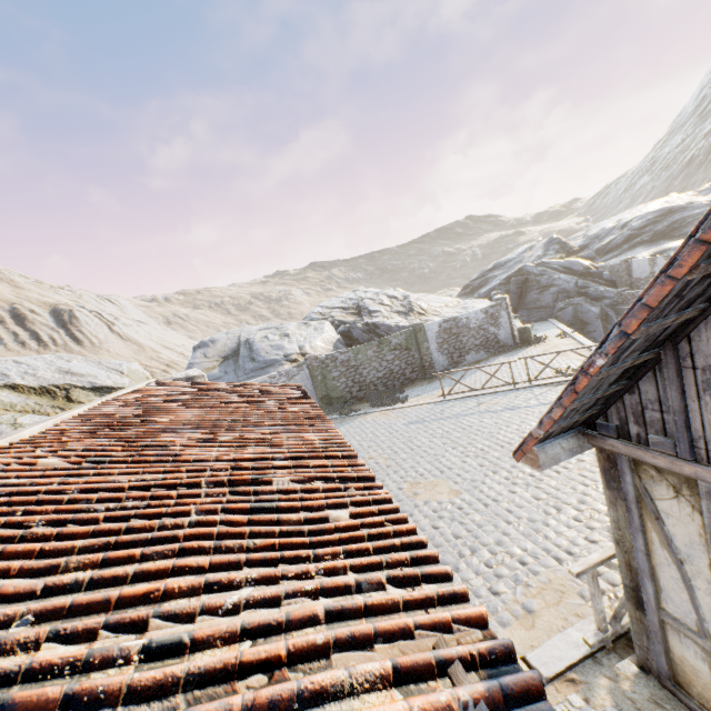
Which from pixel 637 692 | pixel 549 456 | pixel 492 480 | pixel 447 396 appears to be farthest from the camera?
pixel 447 396

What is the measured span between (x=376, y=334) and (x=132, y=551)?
68.1 ft

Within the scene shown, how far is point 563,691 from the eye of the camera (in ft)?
13.7

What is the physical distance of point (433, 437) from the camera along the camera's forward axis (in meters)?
12.2

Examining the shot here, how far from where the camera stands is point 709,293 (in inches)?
87.8

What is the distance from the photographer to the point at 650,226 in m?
32.2

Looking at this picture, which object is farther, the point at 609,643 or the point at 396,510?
the point at 609,643

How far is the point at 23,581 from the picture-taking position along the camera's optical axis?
2.10 meters

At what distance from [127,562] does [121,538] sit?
258mm

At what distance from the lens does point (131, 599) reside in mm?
1976

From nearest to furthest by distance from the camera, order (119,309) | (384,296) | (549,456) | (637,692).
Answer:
(549,456), (637,692), (384,296), (119,309)

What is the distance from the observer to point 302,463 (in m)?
4.15

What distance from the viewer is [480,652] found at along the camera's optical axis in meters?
1.79

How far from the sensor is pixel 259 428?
5.68 metres

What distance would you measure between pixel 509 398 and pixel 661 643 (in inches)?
414

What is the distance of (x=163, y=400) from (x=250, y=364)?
12.7 metres

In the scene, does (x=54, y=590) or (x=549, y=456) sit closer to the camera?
(x=54, y=590)

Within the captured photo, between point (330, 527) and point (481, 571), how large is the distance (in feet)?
15.6

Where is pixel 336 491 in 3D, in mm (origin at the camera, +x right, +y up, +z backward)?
(-200, -1398, -3652)

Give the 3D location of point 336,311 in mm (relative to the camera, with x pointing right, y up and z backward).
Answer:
(-1597, 3605, -29203)

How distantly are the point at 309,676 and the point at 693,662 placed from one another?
4377mm

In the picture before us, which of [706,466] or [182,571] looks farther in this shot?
[706,466]

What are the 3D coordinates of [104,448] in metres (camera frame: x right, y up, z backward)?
(-3.02, -1.12, -4.29)
